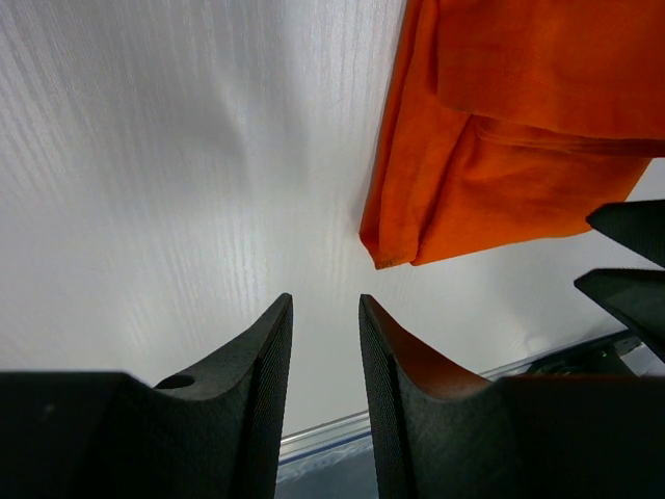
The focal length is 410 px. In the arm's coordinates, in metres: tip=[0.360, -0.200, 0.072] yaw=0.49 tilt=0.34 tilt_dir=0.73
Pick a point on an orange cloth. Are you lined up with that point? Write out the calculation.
Orange cloth: at (500, 88)
Where the gripper would land: (282, 204)
Error right in the picture ≈ 0.073 m
Error up in the picture ≈ 0.060 m
Picture right, in the arm's axes = (cos(yaw), sin(yaw)) = (cos(0.49), sin(0.49)) = (0.882, 0.471)
Picture up, in the arm's axes = (-sin(yaw), cos(yaw)) = (-0.471, 0.882)
Move = error right * picture right + error up * picture up = 0.073 * (0.882, 0.471) + 0.060 * (-0.471, 0.882) = (0.036, 0.087) m
Target = tip + move = (0.360, -0.200) + (0.036, 0.087) = (0.396, -0.113) m
Distance to move = sqrt(0.036^2 + 0.087^2) = 0.094 m
Lined up (within 0.02 m)? 0.094 >= 0.02, so no
